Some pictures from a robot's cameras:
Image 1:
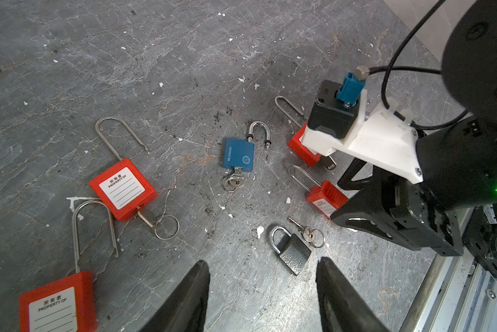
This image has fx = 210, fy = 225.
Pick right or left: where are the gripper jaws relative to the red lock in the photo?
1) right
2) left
1) right
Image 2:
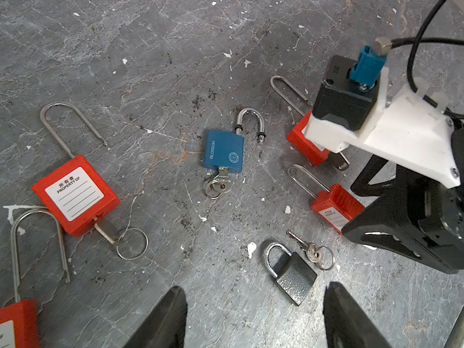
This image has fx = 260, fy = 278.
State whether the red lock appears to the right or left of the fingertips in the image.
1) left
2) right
1) left
